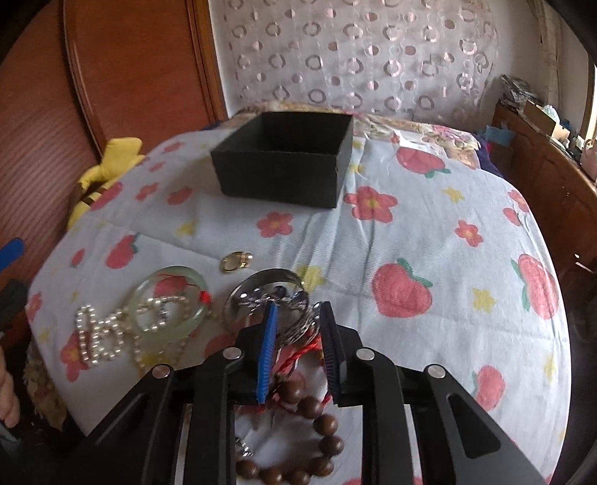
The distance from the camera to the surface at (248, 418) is 4.2 in.
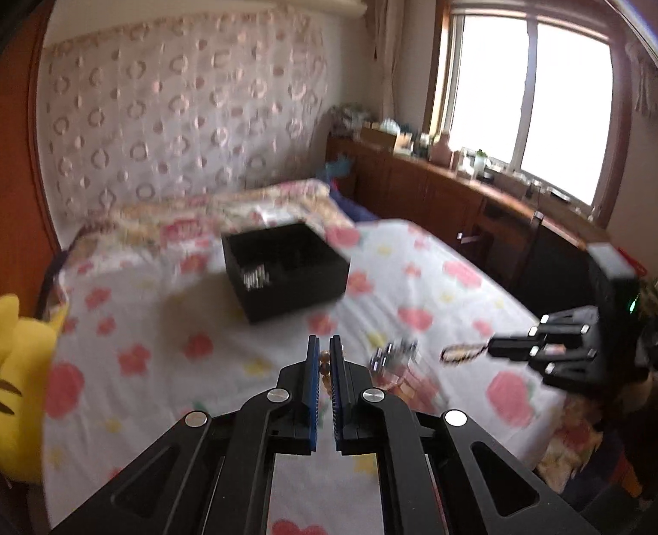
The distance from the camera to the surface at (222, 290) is 12.9 in.
